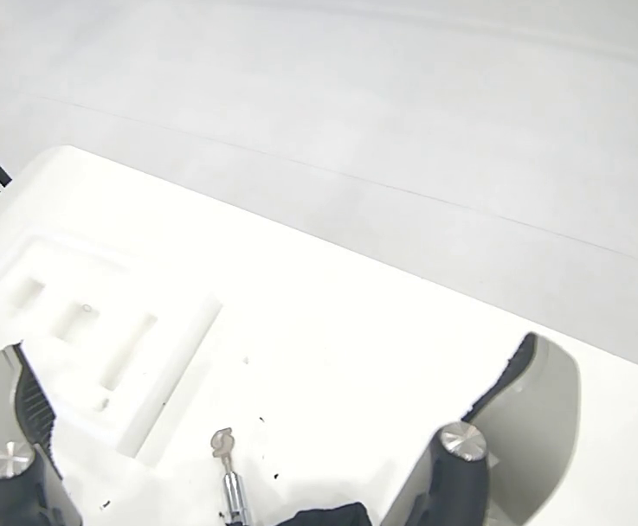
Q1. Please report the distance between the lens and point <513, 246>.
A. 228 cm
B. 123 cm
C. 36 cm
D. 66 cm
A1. B. 123 cm

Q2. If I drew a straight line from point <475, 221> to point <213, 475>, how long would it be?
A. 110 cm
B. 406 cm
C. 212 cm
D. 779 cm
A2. A. 110 cm

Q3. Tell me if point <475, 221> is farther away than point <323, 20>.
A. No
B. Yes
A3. A. No

